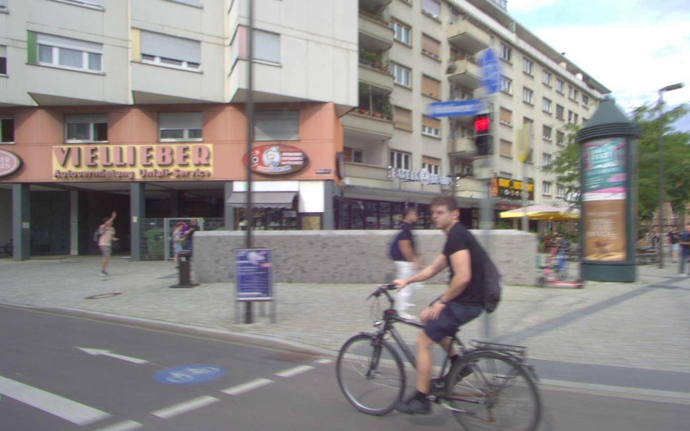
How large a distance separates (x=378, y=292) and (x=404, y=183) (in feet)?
58.9

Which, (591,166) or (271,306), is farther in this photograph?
(591,166)

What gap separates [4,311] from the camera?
8.85m

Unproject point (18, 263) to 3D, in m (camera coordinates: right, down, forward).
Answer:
(-13.81, 1.97, 17.76)

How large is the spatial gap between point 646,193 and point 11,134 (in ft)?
106

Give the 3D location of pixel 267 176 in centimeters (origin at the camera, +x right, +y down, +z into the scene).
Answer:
(-352, -171, 1875)

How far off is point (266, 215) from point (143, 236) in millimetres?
5913

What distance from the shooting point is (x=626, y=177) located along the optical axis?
11377mm

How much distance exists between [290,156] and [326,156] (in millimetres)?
1588

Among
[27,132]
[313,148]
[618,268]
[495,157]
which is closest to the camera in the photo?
[495,157]

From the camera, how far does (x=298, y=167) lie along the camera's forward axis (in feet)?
60.5

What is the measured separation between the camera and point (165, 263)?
1783cm

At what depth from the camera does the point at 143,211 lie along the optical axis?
19.4 metres

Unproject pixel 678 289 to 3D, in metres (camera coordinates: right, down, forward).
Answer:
(9.08, 1.94, 10.66)

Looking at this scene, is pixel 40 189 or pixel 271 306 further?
pixel 40 189

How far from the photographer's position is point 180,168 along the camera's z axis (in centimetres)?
1911

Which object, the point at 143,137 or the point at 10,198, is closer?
the point at 143,137

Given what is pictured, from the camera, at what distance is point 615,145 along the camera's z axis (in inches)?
451

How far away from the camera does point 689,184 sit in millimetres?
23032

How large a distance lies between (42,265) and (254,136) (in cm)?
1492

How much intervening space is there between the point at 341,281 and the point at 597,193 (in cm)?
785

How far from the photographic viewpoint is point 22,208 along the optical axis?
19792 millimetres

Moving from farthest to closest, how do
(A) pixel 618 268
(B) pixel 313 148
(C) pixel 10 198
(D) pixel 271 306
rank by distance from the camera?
(C) pixel 10 198, (B) pixel 313 148, (A) pixel 618 268, (D) pixel 271 306
